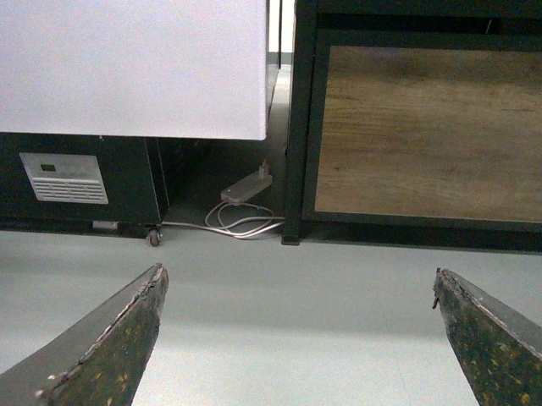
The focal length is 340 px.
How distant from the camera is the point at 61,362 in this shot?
62 millimetres

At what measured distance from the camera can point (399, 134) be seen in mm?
826

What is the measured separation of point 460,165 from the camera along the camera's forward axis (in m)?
0.858

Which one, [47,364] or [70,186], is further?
[70,186]

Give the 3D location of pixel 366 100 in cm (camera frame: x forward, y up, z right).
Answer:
(78.9, 24.9, 22.5)

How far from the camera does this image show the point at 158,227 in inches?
40.17

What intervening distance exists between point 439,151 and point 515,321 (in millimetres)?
868

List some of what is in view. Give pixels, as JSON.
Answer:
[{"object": "white power strip", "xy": [246, 189]}, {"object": "floor", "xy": [279, 314]}]

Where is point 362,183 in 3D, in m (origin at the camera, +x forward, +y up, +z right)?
(0.900, 0.063, 0.246)

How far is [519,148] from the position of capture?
2.710 ft

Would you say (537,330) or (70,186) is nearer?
(537,330)

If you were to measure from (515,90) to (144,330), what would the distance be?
36.95 inches

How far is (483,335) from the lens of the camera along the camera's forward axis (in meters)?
0.080

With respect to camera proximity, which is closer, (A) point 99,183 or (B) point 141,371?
(B) point 141,371

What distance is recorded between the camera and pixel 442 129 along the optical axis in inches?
32.02

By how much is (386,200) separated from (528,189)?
366 mm

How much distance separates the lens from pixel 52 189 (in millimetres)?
951

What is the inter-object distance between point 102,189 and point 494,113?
3.372 ft
